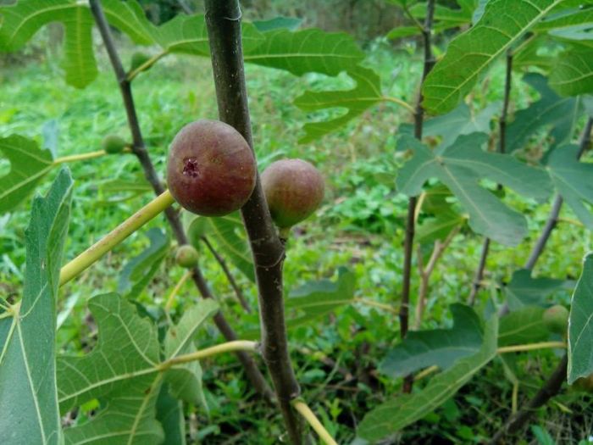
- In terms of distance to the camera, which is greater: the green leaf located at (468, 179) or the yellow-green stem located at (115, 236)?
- The green leaf
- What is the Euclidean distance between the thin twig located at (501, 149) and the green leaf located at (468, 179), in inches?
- 6 in
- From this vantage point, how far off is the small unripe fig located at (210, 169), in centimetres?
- 39 cm
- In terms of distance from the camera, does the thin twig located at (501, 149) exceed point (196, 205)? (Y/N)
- Y
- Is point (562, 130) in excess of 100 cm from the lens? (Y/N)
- N
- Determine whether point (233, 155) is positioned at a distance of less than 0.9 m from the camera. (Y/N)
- Y
